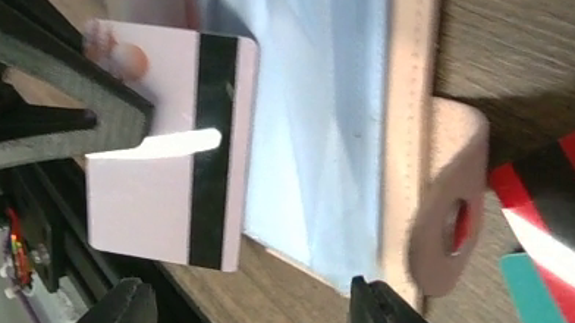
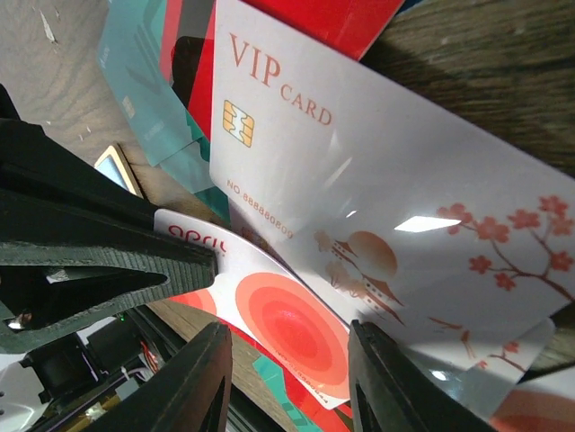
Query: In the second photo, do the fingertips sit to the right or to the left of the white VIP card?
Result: left
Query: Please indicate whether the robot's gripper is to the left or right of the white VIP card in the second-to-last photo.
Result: right
